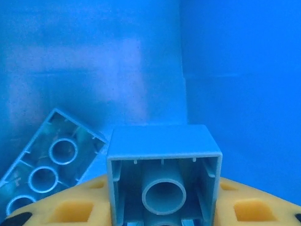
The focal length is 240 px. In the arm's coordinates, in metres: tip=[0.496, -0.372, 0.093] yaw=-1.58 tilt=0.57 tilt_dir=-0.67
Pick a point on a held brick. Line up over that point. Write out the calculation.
Held brick: pixel (164, 153)
Where the gripper would land: (162, 189)
Gap right in the picture ≈ -0.009 m
Gap up in the picture ≈ 0.020 m
Picture right, in the arm's axes = (cos(yaw), sin(yaw)) = (cos(-1.58), sin(-1.58)) = (-0.009, -1.000)
Picture up, in the arm's axes = (-sin(yaw), cos(yaw)) = (1.000, -0.009)
Move = gap right * picture right + gap up * picture up = -0.009 * (-0.009, -1.000) + 0.020 * (1.000, -0.009) = (0.020, 0.009) m
Goal = tip + move = (0.496, -0.372) + (0.020, 0.009) = (0.516, -0.363) m
Distance to move = sqrt(0.020^2 + 0.009^2) = 0.022 m
Already lined up (within 0.02 m)? 0.022 >= 0.02, so no
